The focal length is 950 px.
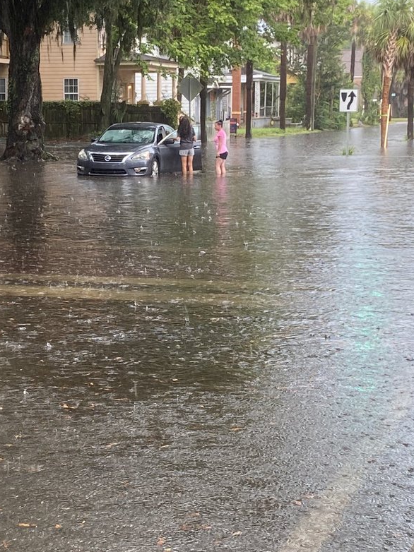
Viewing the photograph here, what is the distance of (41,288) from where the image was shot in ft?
31.3

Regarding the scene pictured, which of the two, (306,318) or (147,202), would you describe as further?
(147,202)

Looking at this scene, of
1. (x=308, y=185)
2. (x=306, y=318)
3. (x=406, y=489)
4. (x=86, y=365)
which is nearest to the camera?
(x=406, y=489)

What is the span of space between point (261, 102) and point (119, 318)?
238 ft

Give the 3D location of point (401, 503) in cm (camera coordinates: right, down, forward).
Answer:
(90, 105, 446)

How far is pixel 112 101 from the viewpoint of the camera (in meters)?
45.5

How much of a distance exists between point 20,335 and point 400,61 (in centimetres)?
4275

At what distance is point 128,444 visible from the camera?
203 inches

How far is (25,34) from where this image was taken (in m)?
27.2

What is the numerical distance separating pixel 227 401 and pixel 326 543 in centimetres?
202

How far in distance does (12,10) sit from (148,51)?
50.0 ft

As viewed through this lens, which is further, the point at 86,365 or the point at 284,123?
the point at 284,123

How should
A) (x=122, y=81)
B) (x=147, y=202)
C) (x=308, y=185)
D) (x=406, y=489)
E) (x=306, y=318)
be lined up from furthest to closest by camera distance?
(x=122, y=81)
(x=308, y=185)
(x=147, y=202)
(x=306, y=318)
(x=406, y=489)

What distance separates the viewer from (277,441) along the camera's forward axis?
5.26m

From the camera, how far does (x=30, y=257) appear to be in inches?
449

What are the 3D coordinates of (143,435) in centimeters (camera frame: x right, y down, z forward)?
(-35, 89, 531)

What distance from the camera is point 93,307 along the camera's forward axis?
871 cm

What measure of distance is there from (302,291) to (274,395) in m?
3.42

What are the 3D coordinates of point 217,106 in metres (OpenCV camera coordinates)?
(0.83, -12.74, 71.18)

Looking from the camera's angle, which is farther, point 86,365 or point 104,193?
point 104,193

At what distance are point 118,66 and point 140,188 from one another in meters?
23.3

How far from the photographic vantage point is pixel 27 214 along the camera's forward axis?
51.5 ft

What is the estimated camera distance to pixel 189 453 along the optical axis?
506 centimetres
